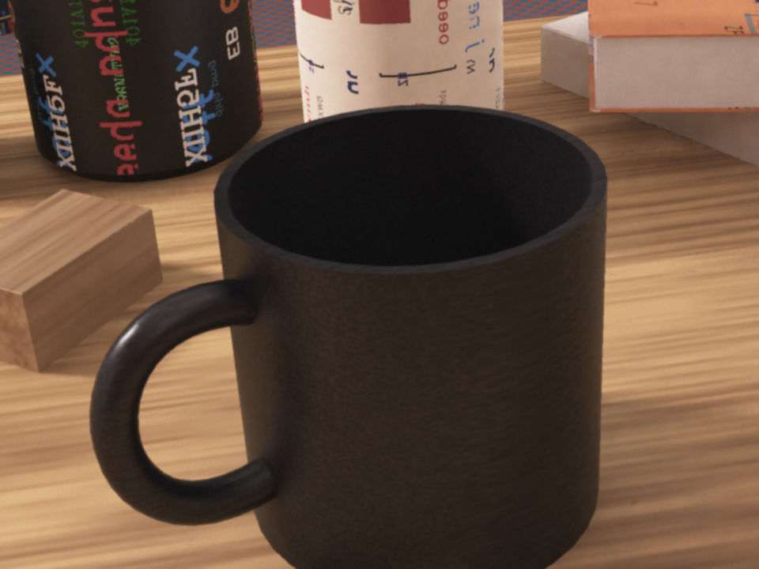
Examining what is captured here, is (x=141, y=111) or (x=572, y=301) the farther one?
(x=141, y=111)

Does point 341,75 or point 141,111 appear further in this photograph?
point 141,111

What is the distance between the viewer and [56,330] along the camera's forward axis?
39.0 centimetres

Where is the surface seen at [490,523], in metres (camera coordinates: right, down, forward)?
(0.024, 0.051, 0.288)

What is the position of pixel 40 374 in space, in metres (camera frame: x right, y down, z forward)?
(-0.097, 0.026, 0.386)

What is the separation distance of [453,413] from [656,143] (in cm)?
25.8

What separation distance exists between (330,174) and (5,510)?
11.5 cm

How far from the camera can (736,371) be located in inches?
14.46

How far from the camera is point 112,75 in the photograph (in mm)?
471

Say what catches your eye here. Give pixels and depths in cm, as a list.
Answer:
- mug (393, 359): 26.5 cm

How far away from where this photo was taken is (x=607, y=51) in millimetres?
458

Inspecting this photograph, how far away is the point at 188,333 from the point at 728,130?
0.903 ft

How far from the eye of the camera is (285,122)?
539 millimetres

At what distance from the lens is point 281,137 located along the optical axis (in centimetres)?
31.6

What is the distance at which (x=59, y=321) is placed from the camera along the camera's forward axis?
39.0cm

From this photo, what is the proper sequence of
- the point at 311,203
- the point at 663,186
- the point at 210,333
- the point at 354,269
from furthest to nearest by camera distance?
the point at 663,186 → the point at 210,333 → the point at 311,203 → the point at 354,269

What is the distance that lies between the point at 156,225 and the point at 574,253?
0.227 meters

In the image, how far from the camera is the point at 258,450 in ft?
0.990
